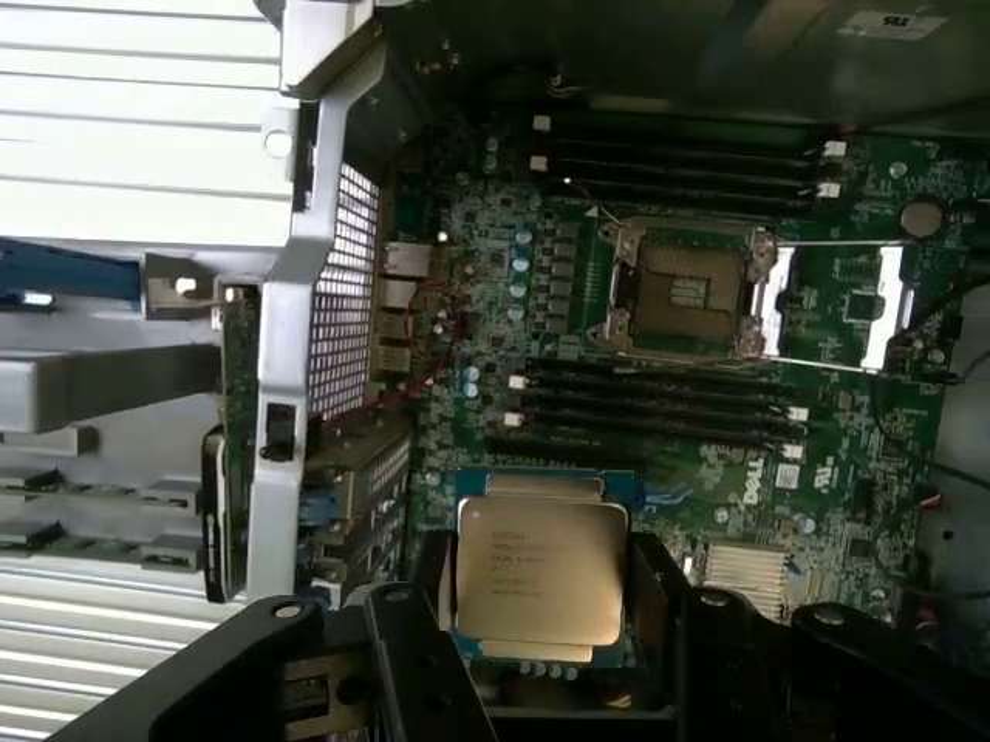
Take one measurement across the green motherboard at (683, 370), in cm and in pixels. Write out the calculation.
Actual size ≈ 28.7 cm
Edges: (413, 358), (943, 382)
Size in the image = √((943 - 413)² + (382 - 358)²) = 531 px
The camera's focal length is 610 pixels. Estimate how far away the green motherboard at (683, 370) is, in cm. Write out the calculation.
Distance from the camera = focal length · actual size / size in the image = 610 · 28.7 / 531 = 33.0 cm
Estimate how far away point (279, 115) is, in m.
0.208
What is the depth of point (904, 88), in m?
0.265
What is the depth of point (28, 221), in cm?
38.0
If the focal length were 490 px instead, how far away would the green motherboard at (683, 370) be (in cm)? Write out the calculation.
Distance from the camera = focal length · actual size / size in the image = 490 · 28.7 / 531 = 26.5 cm
